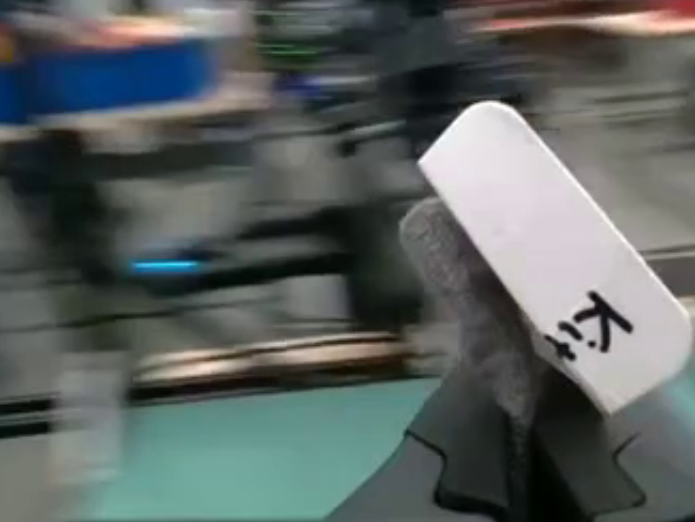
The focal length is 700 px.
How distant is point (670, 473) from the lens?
6.3 cm

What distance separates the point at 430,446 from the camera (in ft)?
0.234

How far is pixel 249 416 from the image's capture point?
2.832 ft

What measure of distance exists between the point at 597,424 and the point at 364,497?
0.099 feet

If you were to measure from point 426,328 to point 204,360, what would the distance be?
0.298 metres

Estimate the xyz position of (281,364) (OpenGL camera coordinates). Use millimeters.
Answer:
(-84, -135, -918)

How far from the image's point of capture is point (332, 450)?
0.782 metres

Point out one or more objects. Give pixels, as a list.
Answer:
- white tag (554,281)

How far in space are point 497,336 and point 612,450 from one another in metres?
0.025

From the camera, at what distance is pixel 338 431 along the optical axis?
32.08 inches

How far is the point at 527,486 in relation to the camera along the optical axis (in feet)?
0.262

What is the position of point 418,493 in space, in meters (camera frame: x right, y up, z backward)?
(0.006, -0.021, -0.062)

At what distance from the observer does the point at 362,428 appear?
0.813 metres

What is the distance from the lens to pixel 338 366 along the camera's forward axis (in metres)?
0.897
